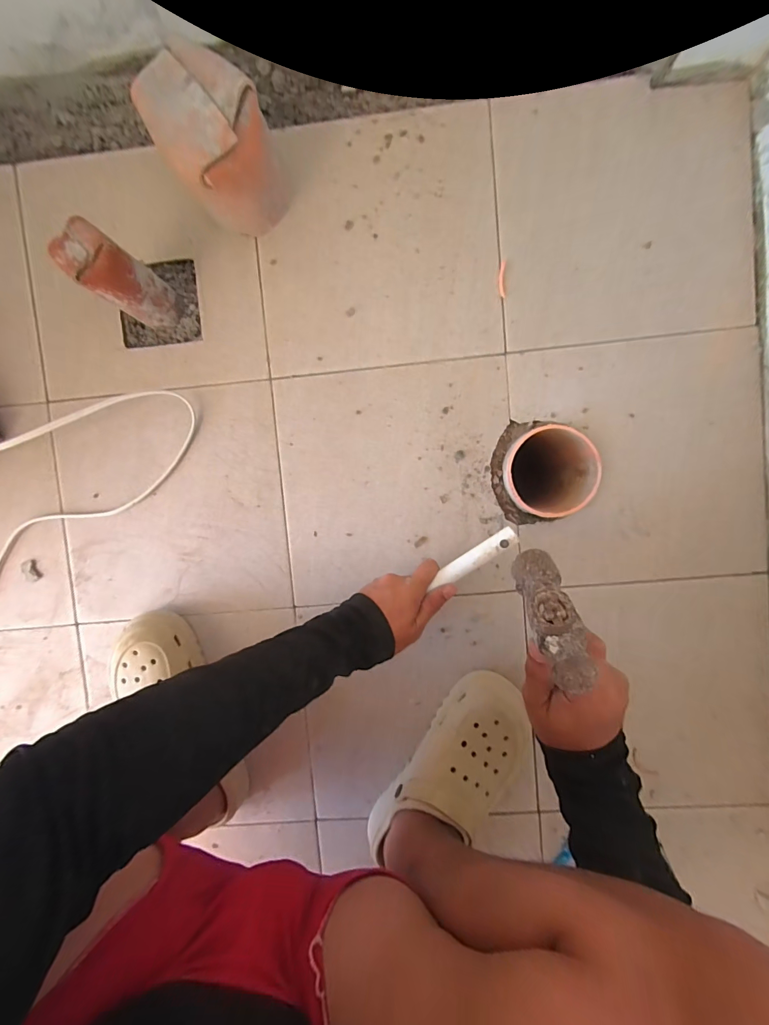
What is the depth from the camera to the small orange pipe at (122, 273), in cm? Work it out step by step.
Opposite edges: (59, 233), (177, 323)
Real span across the line of sight ≈ 16.7 cm
Span in the image = √((177 - 59)² + (323 - 233)²) = 148 px
Focal length ≈ 390 px
Distance = focal length · real span / span in the image = 390 · 16.7 / 148 = 44.0 cm
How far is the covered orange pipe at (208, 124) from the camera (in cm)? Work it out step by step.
Opposite edges: (158, 52), (281, 218)
Real span across the line of sight ≈ 22.5 cm
Span in the image = √((281 - 158)² + (218 - 52)²) = 207 px
Distance = focal length · real span / span in the image = 390 · 22.5 / 207 = 42.4 cm
